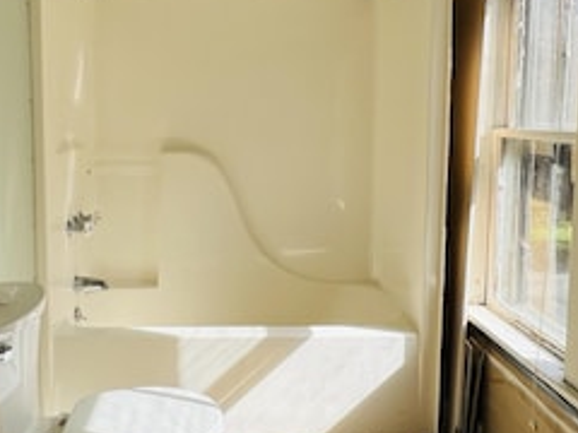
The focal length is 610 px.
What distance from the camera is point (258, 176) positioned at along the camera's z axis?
3402 millimetres

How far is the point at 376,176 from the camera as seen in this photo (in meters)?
3.34

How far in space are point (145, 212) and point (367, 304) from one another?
1298 millimetres

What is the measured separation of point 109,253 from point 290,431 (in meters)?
1.44

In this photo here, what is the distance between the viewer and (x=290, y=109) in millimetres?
3359

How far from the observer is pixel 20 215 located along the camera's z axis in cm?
211

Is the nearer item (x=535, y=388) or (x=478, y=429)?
(x=535, y=388)

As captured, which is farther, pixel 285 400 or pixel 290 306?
pixel 290 306

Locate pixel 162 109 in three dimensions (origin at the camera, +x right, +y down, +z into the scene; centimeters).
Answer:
(-71, -60, 330)

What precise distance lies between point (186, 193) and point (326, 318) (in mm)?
1021

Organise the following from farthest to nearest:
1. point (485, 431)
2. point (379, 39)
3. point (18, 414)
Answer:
point (379, 39) → point (485, 431) → point (18, 414)

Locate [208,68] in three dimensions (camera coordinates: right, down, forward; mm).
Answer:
(-456, -823, 3277)

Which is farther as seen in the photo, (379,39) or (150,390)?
(379,39)

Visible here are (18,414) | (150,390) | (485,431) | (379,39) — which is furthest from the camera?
(379,39)

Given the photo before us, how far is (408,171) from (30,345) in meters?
1.73

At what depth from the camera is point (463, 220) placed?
2.54 m

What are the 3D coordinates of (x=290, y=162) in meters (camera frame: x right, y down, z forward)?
(-0.01, -0.31, 3.41)

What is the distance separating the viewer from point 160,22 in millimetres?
3202

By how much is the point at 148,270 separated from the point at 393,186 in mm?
1442

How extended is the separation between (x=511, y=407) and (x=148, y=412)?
51.2 inches

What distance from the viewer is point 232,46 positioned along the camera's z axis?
3263mm

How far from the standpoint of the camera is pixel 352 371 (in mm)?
2589

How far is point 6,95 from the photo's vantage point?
1.95m
